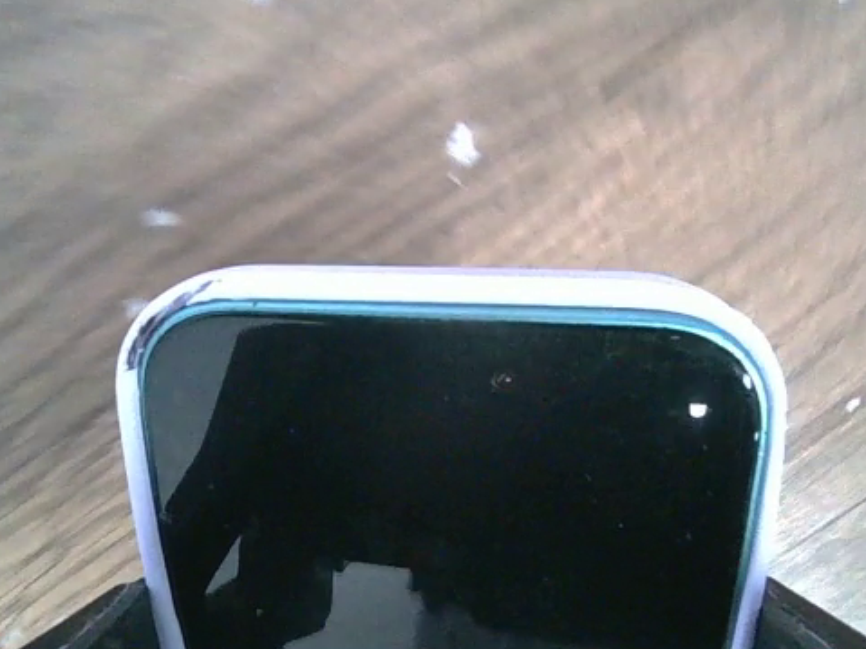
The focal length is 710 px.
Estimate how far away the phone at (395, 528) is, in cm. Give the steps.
Actual size ≈ 7.4 cm
Edges: (136, 528), (772, 528)
Apparent size = 772 - 136 = 636 px
Depth = focal length × actual size / apparent size = 710 × 7.4 / 636 = 8.3 cm
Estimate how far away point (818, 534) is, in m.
0.18
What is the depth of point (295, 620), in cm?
8.6
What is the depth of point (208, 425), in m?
0.08
